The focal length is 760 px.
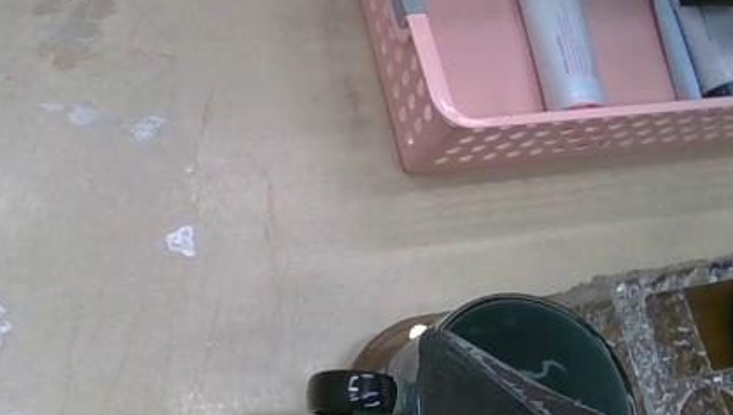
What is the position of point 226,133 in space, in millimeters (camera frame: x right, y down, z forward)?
(-81, -42, 428)

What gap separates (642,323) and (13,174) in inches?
12.31

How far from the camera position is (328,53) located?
46.6 cm

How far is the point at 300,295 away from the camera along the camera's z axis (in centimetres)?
41.0

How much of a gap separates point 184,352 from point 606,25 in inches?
13.84

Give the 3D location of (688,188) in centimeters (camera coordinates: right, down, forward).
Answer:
(19.5, -1.2, 51.1)

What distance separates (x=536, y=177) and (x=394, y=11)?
14.4 centimetres

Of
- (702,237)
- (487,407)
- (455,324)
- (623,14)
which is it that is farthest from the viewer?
(623,14)

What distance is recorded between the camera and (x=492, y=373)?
116mm

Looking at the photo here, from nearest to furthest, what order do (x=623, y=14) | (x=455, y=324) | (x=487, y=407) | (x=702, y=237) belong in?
1. (x=487, y=407)
2. (x=455, y=324)
3. (x=702, y=237)
4. (x=623, y=14)

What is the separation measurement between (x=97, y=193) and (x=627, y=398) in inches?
10.65

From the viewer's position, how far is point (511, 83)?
496mm

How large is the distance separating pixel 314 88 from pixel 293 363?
16.4 centimetres

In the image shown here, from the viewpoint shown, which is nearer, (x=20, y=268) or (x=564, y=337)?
(x=564, y=337)

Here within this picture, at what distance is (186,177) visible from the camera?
0.411 metres

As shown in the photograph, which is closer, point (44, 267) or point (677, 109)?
point (44, 267)

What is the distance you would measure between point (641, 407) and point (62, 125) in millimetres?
314

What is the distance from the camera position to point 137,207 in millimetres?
397

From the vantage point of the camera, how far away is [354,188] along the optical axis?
441 mm

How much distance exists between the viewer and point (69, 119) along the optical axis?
0.401 meters

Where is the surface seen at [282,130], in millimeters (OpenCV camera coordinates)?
(-50, -45, 439)

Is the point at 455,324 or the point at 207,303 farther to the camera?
the point at 207,303

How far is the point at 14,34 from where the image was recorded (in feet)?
1.338
